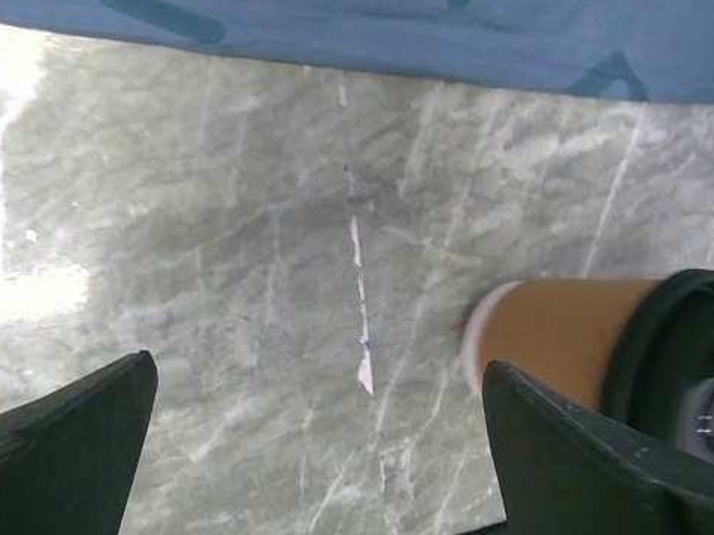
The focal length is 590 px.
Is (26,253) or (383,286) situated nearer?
(26,253)

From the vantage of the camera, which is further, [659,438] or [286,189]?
[286,189]

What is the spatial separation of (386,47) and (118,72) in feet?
0.328

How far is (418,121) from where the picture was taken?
248mm

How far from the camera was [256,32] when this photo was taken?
8.52 inches

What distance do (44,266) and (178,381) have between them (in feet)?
0.235

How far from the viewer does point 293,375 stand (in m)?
0.264

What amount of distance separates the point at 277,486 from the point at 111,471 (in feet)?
0.566

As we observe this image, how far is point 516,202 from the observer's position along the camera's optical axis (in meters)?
0.272

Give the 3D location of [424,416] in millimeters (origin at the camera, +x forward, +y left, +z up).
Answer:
(292, -34, -75)

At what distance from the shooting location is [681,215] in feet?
0.995

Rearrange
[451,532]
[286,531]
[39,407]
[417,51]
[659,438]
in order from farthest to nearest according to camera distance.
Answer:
[451,532] → [286,531] → [417,51] → [659,438] → [39,407]

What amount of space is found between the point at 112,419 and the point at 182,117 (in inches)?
5.26

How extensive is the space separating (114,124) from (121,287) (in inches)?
2.47

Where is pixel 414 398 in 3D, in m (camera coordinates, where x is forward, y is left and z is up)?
(0.287, -0.028, -0.065)

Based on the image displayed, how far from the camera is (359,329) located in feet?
0.877

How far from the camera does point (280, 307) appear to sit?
253 millimetres

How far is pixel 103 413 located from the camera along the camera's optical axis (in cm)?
11.6

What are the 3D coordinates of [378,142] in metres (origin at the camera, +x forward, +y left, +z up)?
(0.245, -0.009, 0.051)

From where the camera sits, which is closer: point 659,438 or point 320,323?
point 659,438

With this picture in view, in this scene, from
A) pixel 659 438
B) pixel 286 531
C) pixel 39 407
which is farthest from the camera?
pixel 286 531

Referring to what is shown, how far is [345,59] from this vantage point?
0.229 metres
